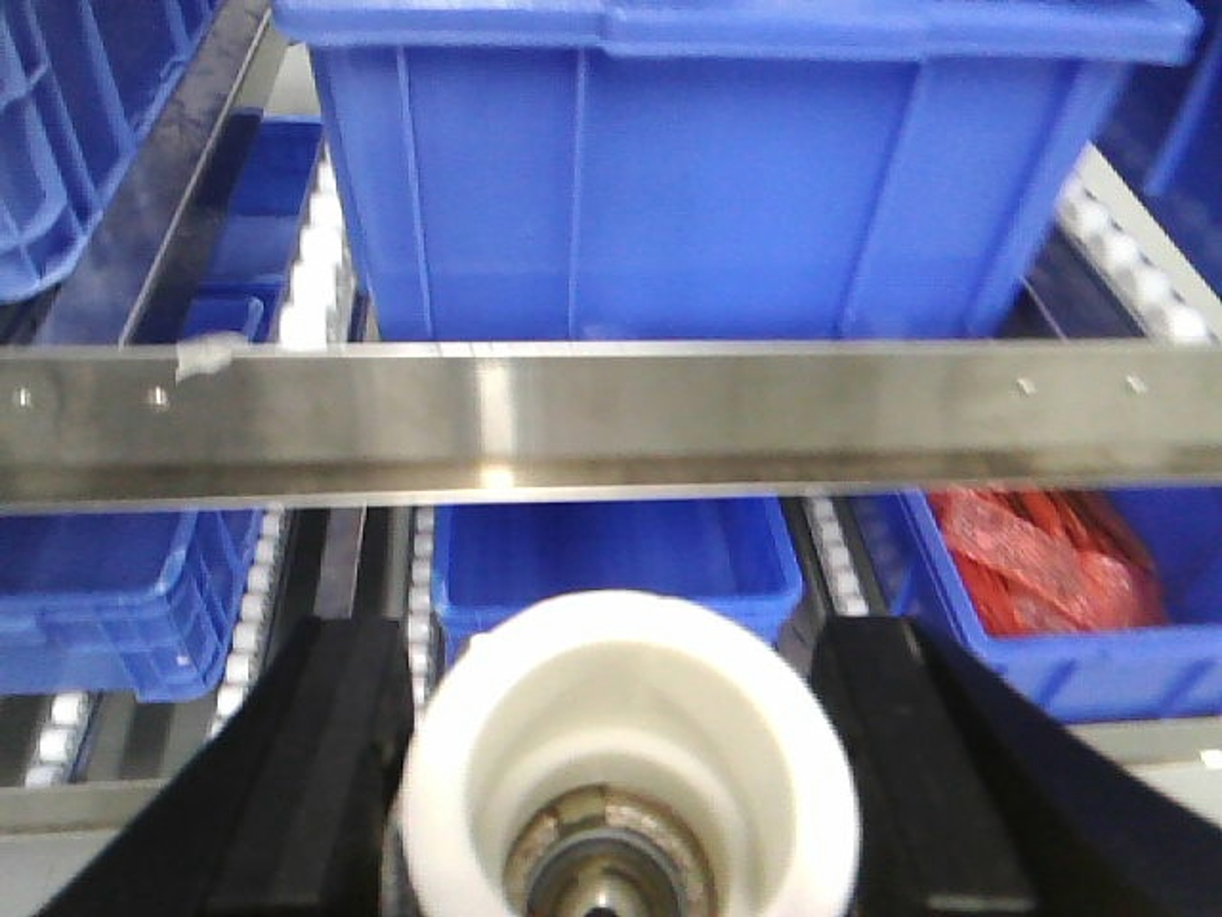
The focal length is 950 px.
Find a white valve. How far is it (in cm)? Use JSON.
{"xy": [631, 765], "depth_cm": 11.2}
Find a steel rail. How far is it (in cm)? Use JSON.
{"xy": [611, 421], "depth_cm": 45.8}
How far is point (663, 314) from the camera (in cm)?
45.4
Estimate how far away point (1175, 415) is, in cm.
48.9
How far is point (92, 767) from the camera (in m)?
0.890
